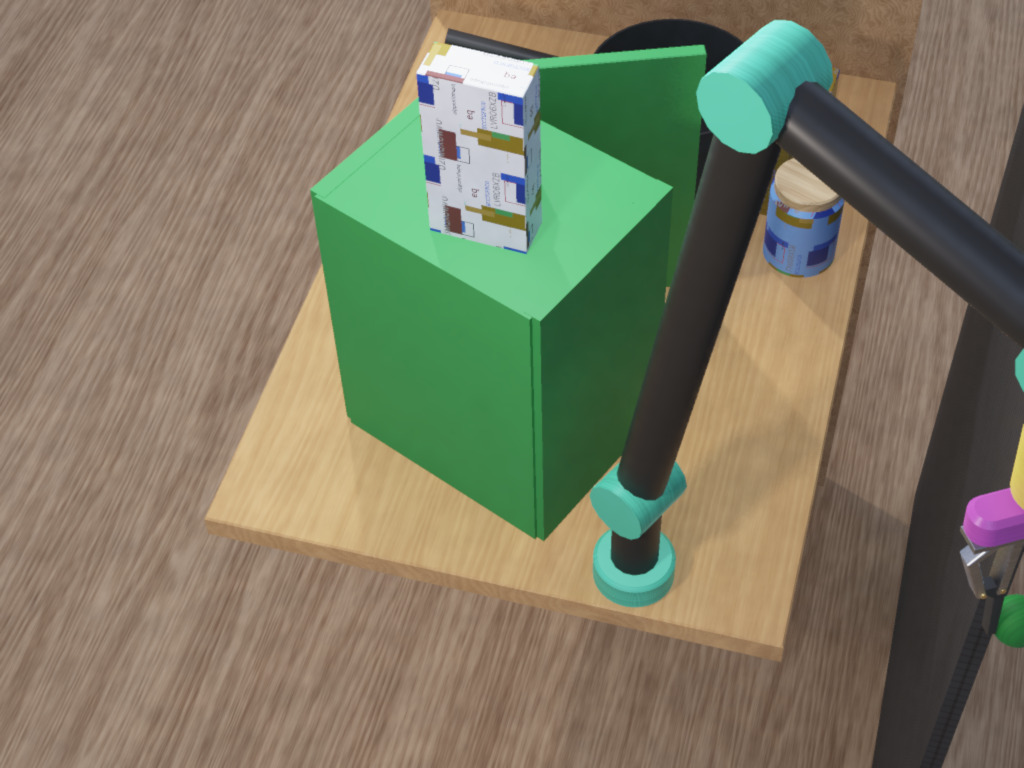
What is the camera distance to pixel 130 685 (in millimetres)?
2598

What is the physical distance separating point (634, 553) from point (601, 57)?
1.557 feet

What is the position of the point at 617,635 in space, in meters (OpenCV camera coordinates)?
(0.160, 0.382, 2.631)

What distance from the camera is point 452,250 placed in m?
1.508

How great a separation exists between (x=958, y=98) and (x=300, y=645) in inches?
66.17

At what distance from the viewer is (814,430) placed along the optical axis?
5.893 ft

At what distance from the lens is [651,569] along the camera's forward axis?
1.654m

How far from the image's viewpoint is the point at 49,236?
3180mm

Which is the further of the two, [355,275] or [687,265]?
[355,275]

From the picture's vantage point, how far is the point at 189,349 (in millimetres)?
3003

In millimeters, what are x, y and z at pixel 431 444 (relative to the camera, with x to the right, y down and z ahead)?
(-80, 60, 1730)

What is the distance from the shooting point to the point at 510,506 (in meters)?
1.708

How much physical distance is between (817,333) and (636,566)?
0.393 m

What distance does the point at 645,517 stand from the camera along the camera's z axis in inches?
61.00

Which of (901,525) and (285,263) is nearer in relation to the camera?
(901,525)

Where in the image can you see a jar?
(801, 222)

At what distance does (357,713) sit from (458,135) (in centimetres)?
134.7

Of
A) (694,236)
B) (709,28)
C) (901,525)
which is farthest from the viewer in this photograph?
(901,525)
